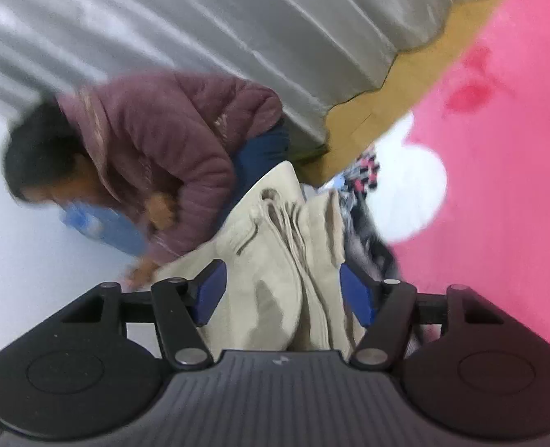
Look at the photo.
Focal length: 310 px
measured depth of point <135, 77>	53.0 cm
closer to camera (point <437, 37> vs point <264, 118>)	Point <264, 118>
point <392, 261> camera distance	26.0 cm
